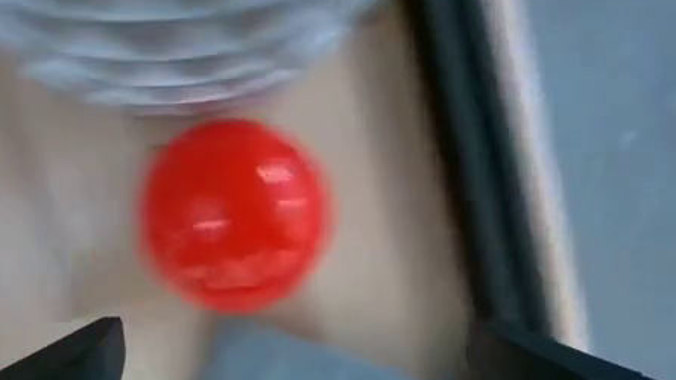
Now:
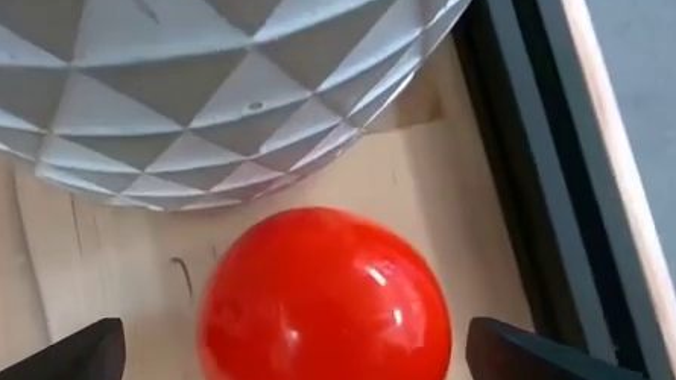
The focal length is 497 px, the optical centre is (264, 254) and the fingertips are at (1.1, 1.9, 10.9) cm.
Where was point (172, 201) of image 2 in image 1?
[141, 107]
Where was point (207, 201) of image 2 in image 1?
[170, 109]
